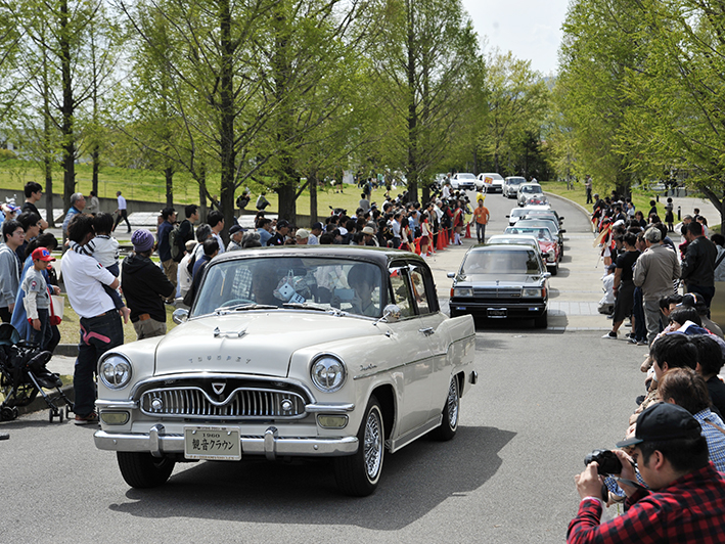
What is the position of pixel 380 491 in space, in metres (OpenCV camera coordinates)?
(0.14, 1.62, 6.70)

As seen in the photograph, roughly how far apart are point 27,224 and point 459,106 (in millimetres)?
35328

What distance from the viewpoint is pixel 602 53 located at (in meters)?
27.3

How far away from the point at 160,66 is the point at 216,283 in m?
10.9

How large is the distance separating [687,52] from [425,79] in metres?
27.6

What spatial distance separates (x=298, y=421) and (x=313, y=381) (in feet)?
0.95

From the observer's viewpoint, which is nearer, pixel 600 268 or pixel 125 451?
pixel 125 451

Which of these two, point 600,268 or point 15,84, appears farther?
point 600,268

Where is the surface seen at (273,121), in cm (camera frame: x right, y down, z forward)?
(-180, -305, 1838)

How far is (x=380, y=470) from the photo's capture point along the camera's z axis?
6.78 m

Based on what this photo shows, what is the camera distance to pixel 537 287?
59.5 feet

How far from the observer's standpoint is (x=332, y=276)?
7.67 m

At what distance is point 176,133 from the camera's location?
1881 cm

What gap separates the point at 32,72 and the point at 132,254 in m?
14.4

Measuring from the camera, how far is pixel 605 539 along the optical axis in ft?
10.7

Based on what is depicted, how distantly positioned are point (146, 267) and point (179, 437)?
4.09 metres

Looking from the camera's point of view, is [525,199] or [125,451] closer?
[125,451]

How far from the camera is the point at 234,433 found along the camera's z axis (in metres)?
6.09

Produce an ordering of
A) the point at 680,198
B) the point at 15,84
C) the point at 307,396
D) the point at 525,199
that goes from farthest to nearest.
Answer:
the point at 680,198 > the point at 525,199 > the point at 15,84 > the point at 307,396

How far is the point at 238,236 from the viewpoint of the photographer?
44.0 feet

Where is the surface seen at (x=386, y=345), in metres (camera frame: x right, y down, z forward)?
(0.18, 0.56, 6.97)

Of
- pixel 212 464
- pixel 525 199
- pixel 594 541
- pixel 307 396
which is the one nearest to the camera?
pixel 594 541

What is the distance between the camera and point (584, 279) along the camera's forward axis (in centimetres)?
2807
